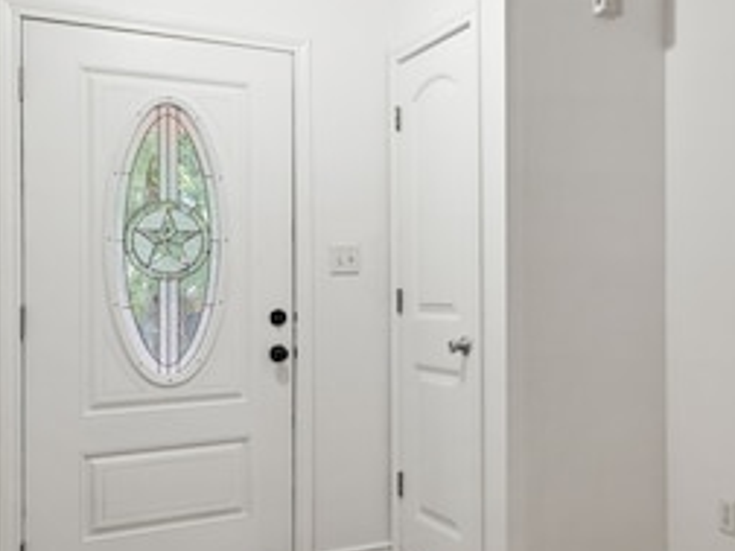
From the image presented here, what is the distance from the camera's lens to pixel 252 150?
3852mm

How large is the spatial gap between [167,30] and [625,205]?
70.9 inches

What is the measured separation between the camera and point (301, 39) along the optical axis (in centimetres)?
394

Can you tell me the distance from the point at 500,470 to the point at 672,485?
720mm

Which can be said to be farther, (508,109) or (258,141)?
(258,141)

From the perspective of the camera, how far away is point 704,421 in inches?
130

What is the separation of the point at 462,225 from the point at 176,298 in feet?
3.61

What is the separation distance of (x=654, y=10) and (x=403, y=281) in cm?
144

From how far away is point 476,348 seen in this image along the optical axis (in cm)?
339

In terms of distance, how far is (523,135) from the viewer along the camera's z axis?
10.6ft

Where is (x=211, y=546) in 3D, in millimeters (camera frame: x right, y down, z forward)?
(-563, 1018, 3767)

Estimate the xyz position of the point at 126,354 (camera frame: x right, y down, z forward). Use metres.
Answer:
(-0.84, 0.28, 3.68)

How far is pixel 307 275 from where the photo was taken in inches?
154

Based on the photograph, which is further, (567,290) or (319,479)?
(319,479)

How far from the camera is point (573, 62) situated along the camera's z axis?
3.32 metres

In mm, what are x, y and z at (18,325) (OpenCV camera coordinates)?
(-1154, 168, 3516)

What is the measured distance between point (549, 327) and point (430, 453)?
79 centimetres

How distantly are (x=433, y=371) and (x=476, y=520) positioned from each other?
2.01 feet

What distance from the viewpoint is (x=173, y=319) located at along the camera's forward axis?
147 inches

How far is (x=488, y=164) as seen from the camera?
3.32 meters
